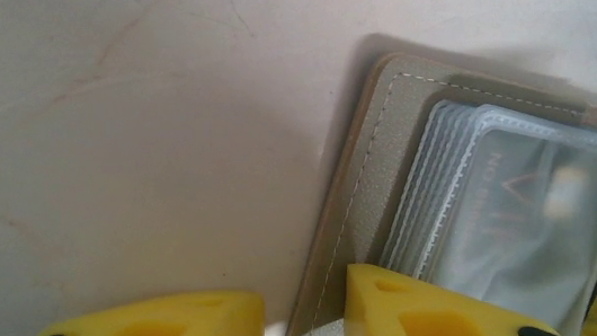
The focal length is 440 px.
In the left-right direction, how far is the card holder at (374, 143) from the fingers in inches? -> 0.6 inches to the right.
